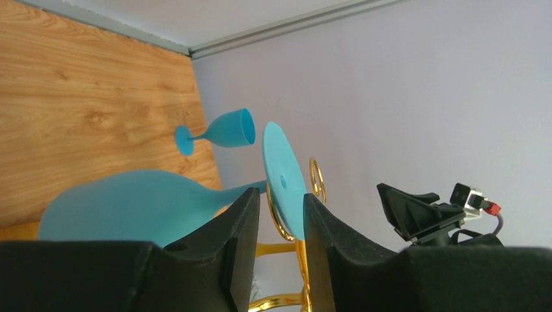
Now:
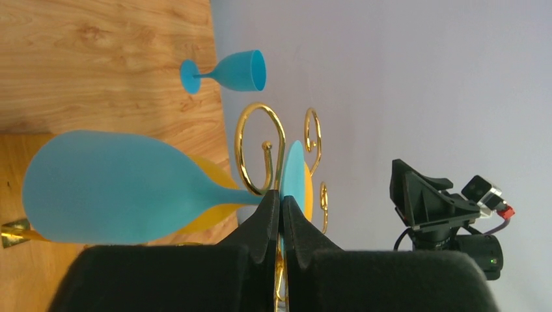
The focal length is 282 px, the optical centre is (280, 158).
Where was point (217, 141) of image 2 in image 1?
hidden
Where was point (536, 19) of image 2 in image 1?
[476, 50]
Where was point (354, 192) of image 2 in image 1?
[354, 225]
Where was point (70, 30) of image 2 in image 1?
[79, 118]
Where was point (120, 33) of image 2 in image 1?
[120, 112]
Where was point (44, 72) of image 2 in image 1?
[59, 159]
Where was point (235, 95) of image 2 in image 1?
[226, 151]
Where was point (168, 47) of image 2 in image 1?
[163, 117]
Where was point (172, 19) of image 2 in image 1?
[163, 92]
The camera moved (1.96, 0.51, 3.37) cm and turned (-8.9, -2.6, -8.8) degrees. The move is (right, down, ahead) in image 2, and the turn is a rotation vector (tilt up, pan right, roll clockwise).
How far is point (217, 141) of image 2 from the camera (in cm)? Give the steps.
Match in image 1: hidden, so can't triangulate
Estimated depth ≈ 74.3 cm
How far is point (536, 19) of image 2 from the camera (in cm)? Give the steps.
Match in image 1: (476, 50)
Lens distortion: small
Without the rotation = (476, 50) rotated by (8.9, 2.6, 8.8) degrees = (530, 28)
Disparity in y = 28 - 19 = 9 px, too small to triangulate
Estimated depth ≈ 57.3 cm
